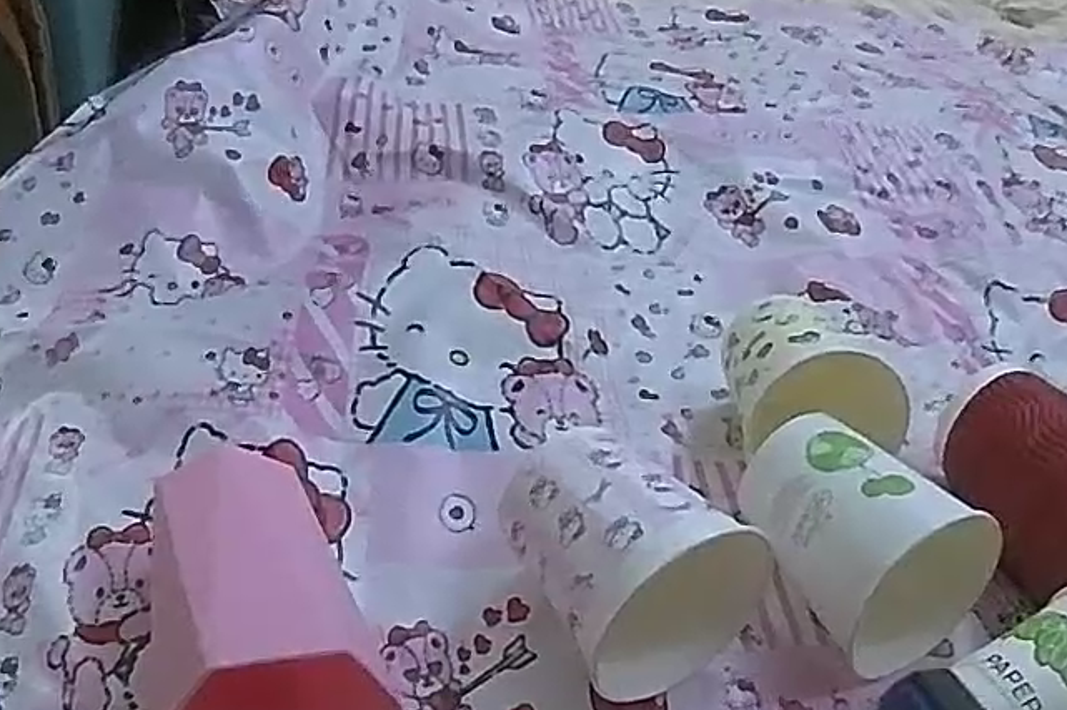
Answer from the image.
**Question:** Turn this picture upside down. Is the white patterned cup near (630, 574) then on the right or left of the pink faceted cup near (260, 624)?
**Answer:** Left

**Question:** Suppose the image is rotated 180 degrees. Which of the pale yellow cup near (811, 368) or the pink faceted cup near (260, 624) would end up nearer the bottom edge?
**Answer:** The pale yellow cup

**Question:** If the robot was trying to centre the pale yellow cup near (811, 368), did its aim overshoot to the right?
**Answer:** No

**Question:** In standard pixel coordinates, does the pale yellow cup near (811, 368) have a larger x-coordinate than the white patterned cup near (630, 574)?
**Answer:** Yes

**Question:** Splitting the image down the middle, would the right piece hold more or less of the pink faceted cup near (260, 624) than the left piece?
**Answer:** Less

